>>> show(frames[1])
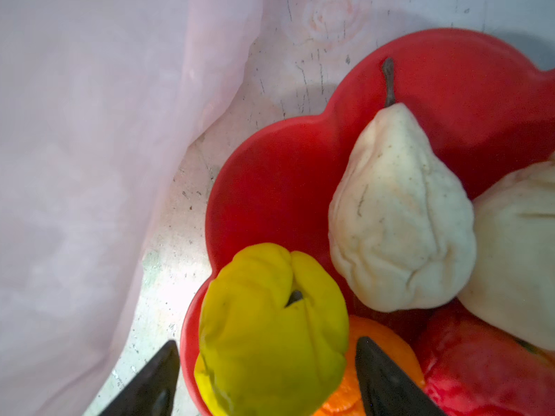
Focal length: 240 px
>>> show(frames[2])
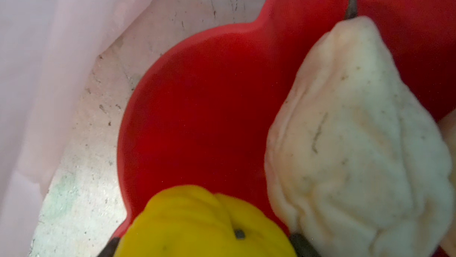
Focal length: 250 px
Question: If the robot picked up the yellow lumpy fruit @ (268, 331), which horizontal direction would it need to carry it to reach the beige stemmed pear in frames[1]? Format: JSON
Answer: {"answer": "right"}

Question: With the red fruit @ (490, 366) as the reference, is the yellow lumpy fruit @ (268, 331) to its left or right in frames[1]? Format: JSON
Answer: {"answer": "left"}

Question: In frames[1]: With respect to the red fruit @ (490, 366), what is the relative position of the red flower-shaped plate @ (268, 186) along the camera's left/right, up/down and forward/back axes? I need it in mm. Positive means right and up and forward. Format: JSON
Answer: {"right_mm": -90, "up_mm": 72, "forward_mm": 30}

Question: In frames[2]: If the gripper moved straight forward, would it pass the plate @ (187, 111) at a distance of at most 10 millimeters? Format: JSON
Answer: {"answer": false}

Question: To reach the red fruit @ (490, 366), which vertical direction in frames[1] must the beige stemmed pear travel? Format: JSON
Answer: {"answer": "down"}

